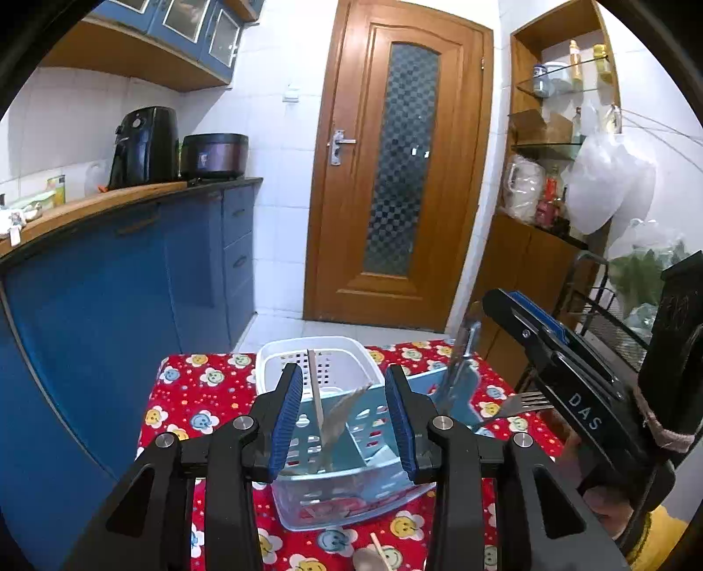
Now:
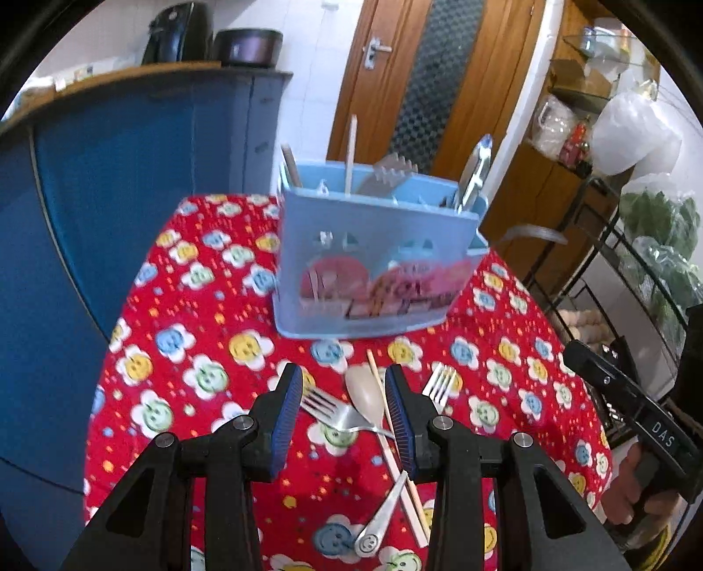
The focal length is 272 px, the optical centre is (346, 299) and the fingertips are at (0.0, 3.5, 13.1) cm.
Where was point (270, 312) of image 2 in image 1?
[272, 507]
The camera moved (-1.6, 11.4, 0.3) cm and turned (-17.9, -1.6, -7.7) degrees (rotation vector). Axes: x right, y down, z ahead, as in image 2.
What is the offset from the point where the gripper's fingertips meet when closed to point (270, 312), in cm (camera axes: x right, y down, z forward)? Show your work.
Match in image 1: (272, 507)
Lens distortion: too large to triangulate
Depth by eye ≈ 26.1 cm
Right of the camera = (x − centre x) × depth / focal length = (270 − 346) × 26.1 / 272 = -7.3 cm
Down from the camera = (y − centre y) × depth / focal length = (312 − 299) × 26.1 / 272 = 1.2 cm
From the fingertips = (right, down, depth) − fingertips = (-7.3, 1.2, 26.1) − (0.0, 3.5, 13.1) = (-7.3, -2.3, 13.0) cm
Between the fingers? no
